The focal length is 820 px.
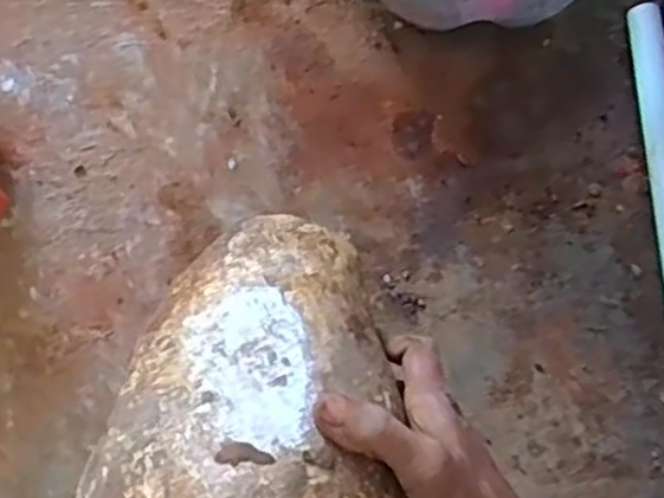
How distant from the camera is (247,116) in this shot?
64.0 centimetres

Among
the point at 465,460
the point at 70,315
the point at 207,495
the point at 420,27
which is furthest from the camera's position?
the point at 420,27

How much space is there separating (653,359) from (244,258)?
0.302 metres

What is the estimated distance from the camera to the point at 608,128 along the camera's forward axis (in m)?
0.641

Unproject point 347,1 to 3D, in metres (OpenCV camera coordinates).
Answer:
(0.012, -0.201, 0.672)

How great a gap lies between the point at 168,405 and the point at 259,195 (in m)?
0.239

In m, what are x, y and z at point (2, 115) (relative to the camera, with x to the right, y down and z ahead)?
(-0.256, -0.104, 0.637)

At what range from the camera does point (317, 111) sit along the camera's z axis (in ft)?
2.112

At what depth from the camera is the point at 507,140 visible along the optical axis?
644mm

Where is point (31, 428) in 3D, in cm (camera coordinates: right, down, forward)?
(-20.7, 12.4, 55.9)

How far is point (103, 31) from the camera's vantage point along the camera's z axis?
2.184 ft

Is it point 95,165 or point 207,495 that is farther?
point 95,165

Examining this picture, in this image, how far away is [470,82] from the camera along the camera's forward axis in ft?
2.141

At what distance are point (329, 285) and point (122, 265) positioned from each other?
0.200 meters

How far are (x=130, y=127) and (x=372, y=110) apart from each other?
0.614 ft

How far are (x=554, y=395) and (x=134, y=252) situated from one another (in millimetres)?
319

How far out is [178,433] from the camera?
39.9 cm

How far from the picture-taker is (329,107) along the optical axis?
64.5 cm

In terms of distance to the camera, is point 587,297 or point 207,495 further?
point 587,297

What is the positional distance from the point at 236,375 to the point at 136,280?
8.27 inches

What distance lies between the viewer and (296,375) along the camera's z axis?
0.417 m

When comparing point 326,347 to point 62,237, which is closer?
point 326,347

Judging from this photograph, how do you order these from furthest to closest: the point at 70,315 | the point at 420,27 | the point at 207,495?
the point at 420,27
the point at 70,315
the point at 207,495
